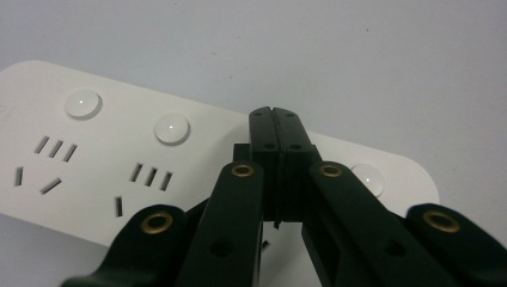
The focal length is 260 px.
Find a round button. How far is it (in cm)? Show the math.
Pixel: (173, 127)
Edges: (154, 129), (189, 129)
Size in the image = 189 - 154 = 35 px
Physical size ≈ 1.5 cm
Distance from the camera = focal length × physical size / size in the image = 260 × 1.5 / 35 = 11.1 cm
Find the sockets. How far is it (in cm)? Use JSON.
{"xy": [56, 162], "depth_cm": 10.4}
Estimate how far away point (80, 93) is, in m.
0.116
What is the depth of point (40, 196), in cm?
9.9
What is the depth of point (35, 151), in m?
0.106
